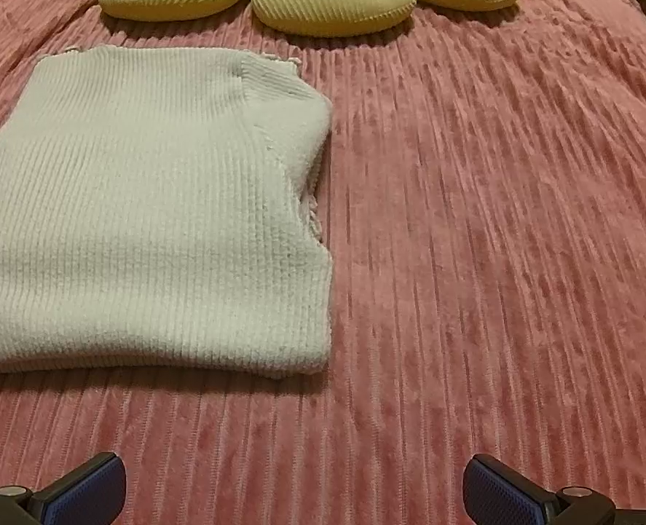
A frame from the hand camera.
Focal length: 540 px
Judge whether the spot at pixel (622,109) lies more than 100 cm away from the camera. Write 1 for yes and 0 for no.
0
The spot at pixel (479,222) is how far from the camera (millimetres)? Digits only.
327
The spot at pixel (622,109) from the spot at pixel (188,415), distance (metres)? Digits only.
0.444
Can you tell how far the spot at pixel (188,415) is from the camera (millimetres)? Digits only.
245
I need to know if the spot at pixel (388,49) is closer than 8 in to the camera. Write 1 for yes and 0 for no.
0
